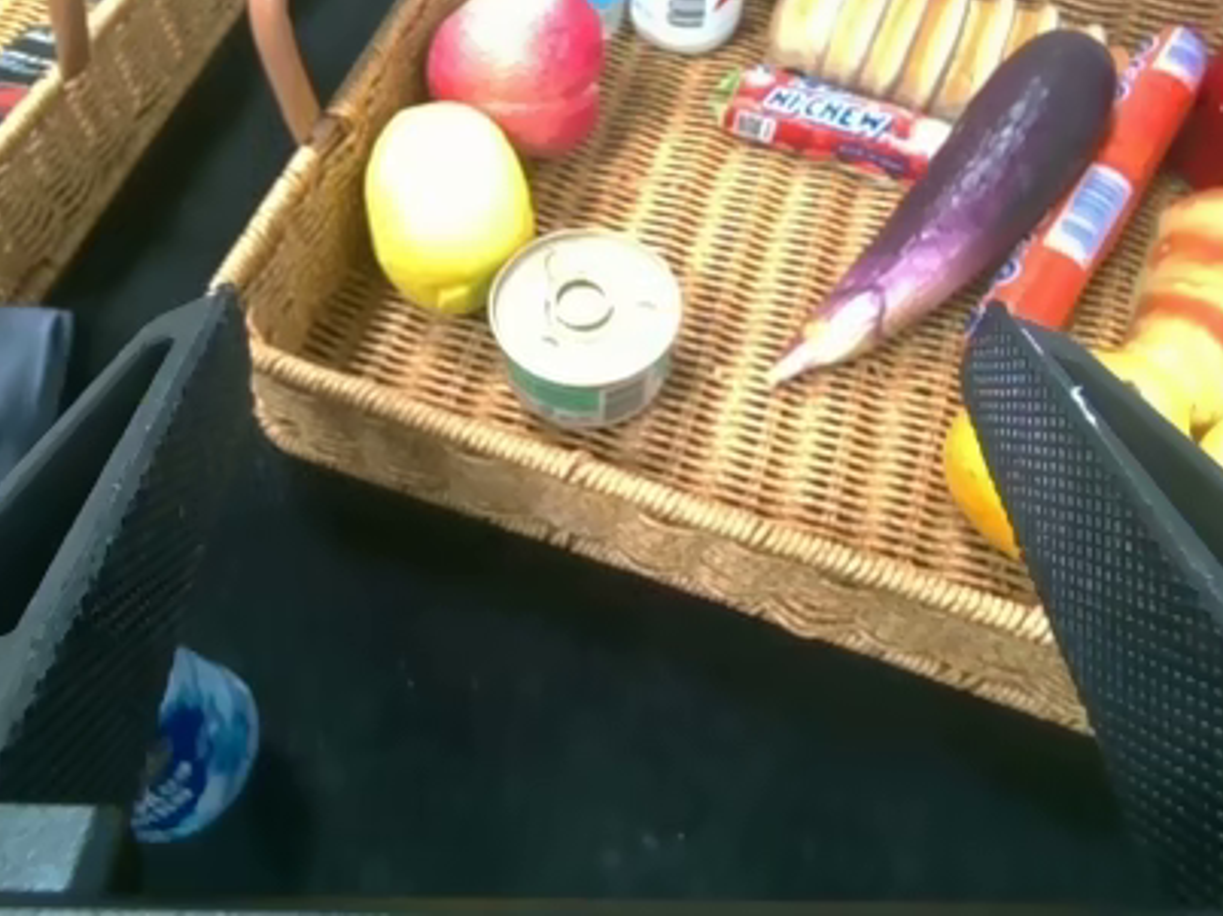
check: width of the yellow fruit at <448, 199> < 120 millimeters? Return JSON.
Answer: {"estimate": true}
